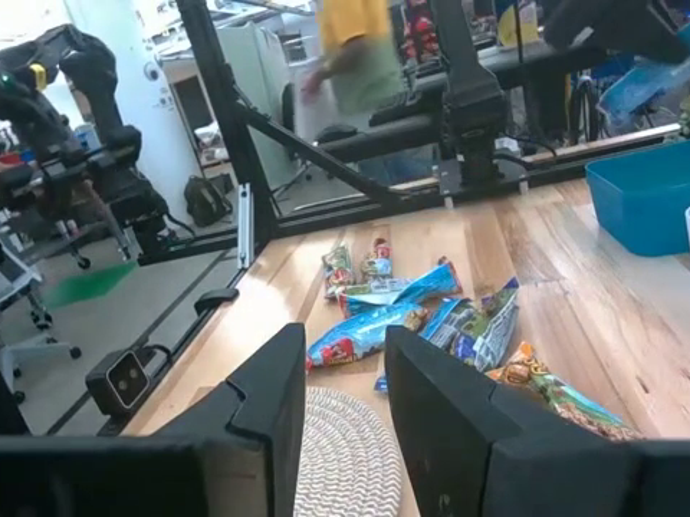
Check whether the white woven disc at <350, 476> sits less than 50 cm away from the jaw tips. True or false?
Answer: true
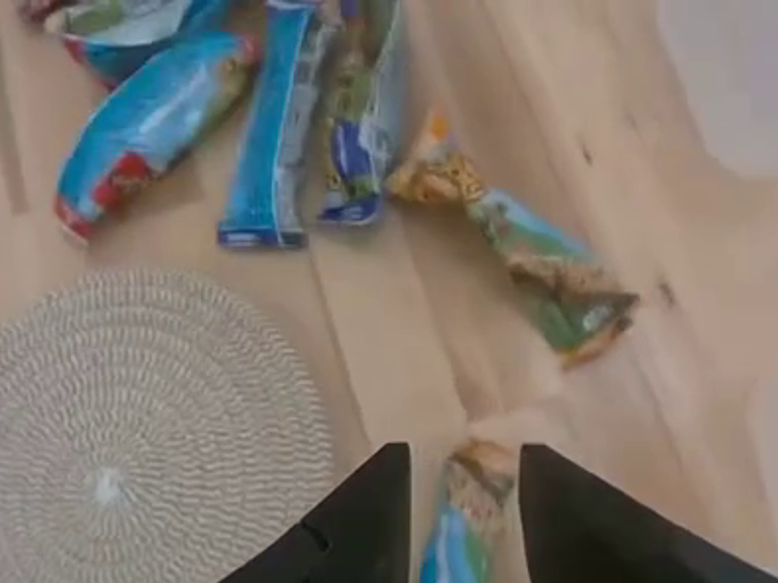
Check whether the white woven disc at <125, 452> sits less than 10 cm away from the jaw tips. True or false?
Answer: false
